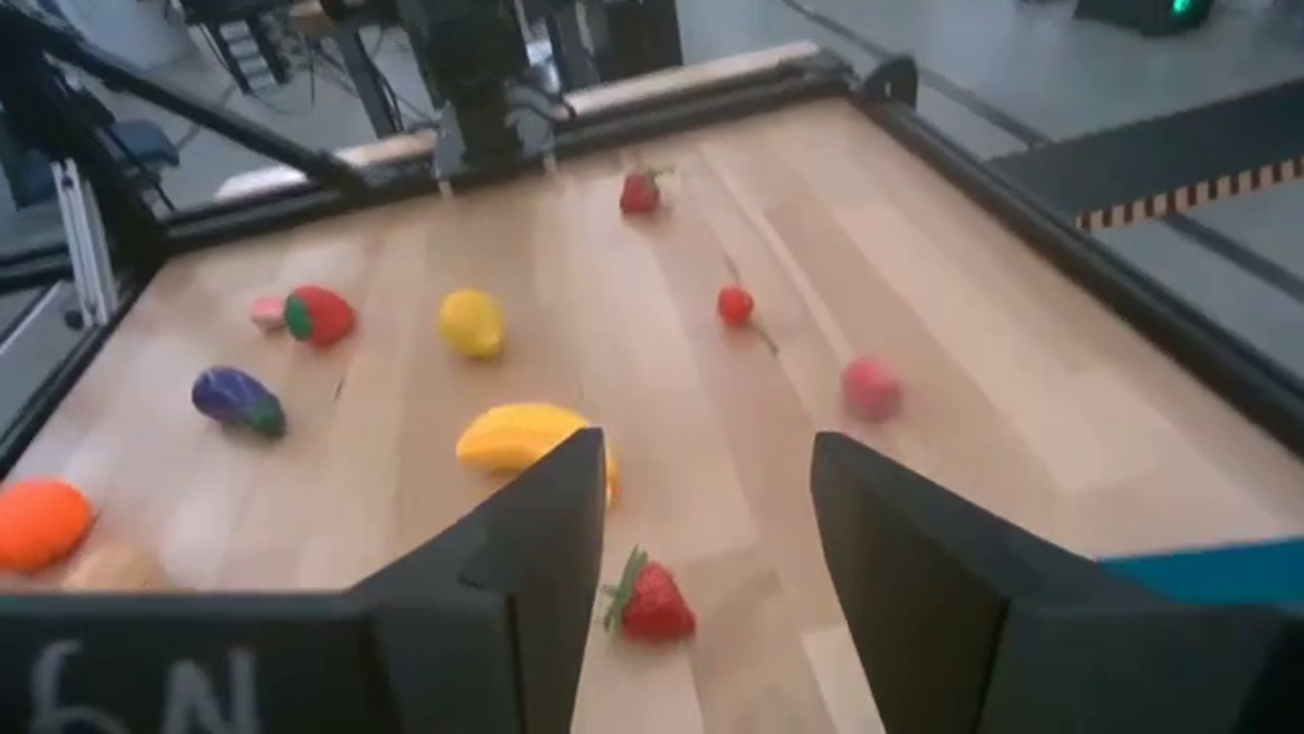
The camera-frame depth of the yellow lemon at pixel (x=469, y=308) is 43.7 cm.
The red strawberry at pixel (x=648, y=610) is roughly 3.7 cm across.
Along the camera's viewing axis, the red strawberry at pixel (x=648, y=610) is 27.2 cm out.
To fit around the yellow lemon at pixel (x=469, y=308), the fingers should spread 4.2 cm.
